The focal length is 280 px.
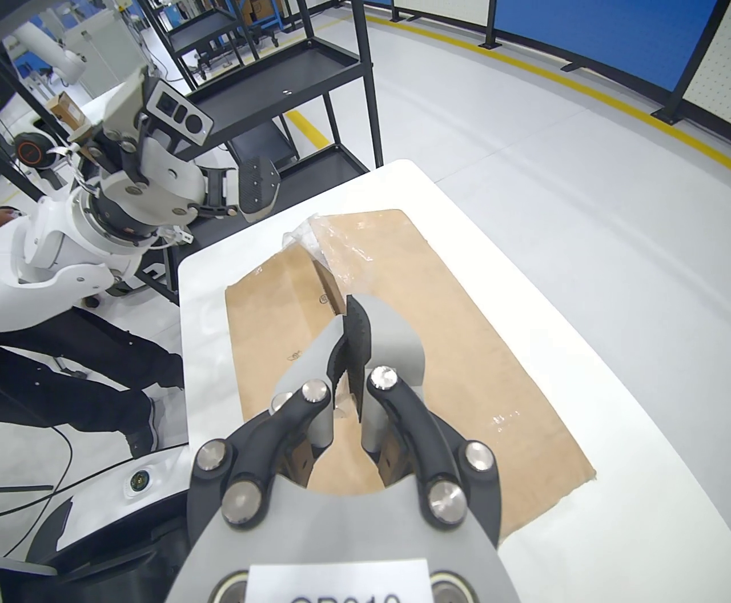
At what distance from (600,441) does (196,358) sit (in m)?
0.593

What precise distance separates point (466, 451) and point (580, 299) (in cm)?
117.3

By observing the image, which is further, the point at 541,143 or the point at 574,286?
the point at 541,143

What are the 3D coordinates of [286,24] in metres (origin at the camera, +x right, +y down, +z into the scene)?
(-0.837, -3.298, 3.003)

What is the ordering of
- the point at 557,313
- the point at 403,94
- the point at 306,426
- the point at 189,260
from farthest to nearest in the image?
the point at 403,94 → the point at 189,260 → the point at 557,313 → the point at 306,426

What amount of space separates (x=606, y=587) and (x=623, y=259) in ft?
3.805

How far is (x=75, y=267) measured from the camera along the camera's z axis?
272mm

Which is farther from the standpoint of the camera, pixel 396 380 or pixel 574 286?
pixel 574 286

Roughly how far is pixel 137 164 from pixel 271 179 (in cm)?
10.1

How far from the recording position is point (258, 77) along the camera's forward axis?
74.9 cm

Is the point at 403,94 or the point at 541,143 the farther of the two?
the point at 403,94

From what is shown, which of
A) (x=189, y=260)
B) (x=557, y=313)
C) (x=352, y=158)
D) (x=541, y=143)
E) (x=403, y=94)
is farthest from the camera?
(x=403, y=94)

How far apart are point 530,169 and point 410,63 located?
4.977ft

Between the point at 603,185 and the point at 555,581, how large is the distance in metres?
1.532

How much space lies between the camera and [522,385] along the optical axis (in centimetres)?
21.2

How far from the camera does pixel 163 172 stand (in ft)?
0.725

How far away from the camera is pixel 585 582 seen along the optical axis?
25.6 centimetres

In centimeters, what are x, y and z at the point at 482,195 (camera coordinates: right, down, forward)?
(58.1, -50.3, 126.0)

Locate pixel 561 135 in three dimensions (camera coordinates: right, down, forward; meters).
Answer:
(1.078, -0.894, 1.368)

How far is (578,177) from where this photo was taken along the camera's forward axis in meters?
1.215

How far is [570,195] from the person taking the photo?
1178mm

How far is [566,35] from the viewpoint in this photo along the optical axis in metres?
1.526

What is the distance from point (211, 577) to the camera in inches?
2.08
